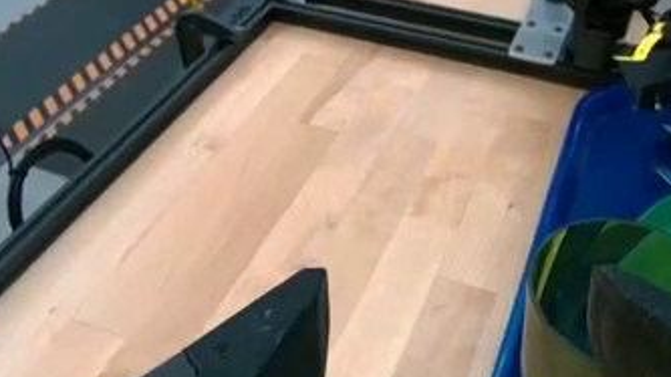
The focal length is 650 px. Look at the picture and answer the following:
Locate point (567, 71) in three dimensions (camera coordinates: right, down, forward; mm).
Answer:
(237, -120, 645)

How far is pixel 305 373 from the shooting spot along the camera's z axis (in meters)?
0.088

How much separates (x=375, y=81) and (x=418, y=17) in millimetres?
118

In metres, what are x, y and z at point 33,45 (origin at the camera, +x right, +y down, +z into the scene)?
(-1.025, -0.490, 2.334)

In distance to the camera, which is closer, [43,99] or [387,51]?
[387,51]

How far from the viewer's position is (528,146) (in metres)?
0.595

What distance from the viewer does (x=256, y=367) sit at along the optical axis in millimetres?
71

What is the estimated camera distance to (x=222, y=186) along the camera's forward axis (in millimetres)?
583

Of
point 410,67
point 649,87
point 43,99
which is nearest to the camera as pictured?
point 649,87

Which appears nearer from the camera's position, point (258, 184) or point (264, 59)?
point (258, 184)

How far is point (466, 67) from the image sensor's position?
687 millimetres

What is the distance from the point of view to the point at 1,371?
0.467 m

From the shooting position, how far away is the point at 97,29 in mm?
2375

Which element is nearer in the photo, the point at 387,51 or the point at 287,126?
the point at 287,126

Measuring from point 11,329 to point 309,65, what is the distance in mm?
375

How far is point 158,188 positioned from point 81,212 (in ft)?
0.209

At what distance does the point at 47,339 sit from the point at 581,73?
0.530 meters

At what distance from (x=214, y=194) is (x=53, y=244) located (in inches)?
5.17

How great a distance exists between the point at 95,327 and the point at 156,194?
13.2 centimetres

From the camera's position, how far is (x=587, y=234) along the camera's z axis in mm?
320

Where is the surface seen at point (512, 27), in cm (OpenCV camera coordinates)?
(19.7, -17.9, 70.5)

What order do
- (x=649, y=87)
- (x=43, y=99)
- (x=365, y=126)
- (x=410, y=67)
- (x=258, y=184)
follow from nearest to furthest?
(x=649, y=87) → (x=258, y=184) → (x=365, y=126) → (x=410, y=67) → (x=43, y=99)

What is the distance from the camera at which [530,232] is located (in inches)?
20.54
